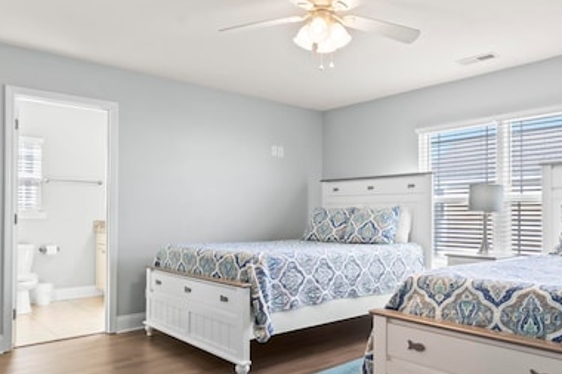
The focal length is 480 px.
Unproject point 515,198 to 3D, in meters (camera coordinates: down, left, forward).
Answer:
(0.10, -2.10, 3.98)

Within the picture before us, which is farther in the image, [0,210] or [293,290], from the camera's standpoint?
[0,210]

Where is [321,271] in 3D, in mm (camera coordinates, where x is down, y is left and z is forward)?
(640, -317, 3564)

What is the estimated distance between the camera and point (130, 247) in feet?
15.2

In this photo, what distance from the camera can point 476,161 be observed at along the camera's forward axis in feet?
14.2

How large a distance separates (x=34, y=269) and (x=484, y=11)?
5673mm

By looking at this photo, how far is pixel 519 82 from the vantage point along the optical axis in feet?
13.1

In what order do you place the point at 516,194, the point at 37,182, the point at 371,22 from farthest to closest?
the point at 37,182 → the point at 516,194 → the point at 371,22

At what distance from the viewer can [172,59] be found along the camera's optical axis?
4.33m

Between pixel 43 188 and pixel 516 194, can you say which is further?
pixel 43 188

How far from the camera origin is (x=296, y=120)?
5852 millimetres

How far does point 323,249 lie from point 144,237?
5.97ft

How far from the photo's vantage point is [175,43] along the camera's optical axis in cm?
392

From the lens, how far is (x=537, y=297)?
5.38ft

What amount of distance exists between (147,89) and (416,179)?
2725mm

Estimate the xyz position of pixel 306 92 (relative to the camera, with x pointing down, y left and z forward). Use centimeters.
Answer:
(-101, -30, 519)

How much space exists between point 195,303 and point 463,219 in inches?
101

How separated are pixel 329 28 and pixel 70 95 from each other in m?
2.60

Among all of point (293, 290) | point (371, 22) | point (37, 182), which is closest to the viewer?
point (371, 22)

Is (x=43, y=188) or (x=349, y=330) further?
(x=43, y=188)

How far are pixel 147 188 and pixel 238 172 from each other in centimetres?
102

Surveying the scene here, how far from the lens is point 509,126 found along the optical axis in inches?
160

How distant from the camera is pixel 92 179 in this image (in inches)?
260
